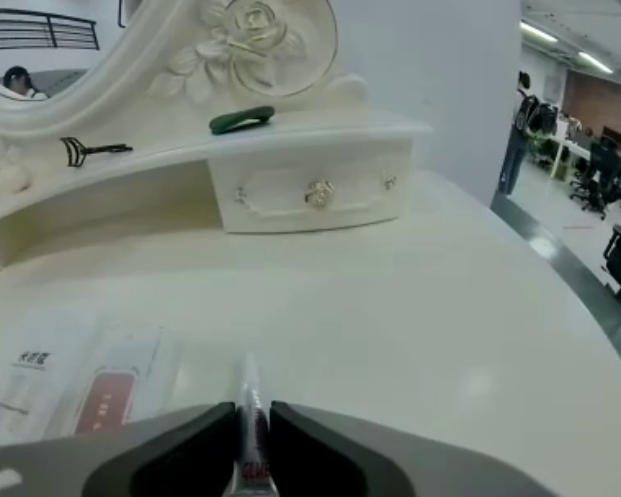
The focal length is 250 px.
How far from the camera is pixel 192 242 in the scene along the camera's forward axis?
22.1 centimetres

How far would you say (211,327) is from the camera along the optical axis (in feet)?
0.455

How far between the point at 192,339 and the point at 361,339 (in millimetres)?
101

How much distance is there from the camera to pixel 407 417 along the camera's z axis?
3.88 inches

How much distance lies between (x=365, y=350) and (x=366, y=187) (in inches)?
5.30

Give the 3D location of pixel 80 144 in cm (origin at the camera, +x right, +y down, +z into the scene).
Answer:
(-23.7, -12.3, 18.8)

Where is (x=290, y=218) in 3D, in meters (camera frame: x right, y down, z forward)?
(-0.017, -0.026, 0.214)

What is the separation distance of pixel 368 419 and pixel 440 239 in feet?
0.561

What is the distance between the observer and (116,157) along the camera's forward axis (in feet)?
0.605

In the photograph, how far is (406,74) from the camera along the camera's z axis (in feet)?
0.928

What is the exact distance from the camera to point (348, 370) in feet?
0.390

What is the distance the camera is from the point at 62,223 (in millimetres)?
273

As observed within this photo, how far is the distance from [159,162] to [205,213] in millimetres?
106

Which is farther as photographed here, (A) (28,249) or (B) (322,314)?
(A) (28,249)

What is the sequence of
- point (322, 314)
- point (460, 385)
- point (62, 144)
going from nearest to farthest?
point (460, 385) → point (322, 314) → point (62, 144)

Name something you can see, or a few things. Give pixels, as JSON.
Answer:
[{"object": "thin tube", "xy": [254, 440]}]

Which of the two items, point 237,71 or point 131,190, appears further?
point 131,190

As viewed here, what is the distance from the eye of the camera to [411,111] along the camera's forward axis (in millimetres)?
313
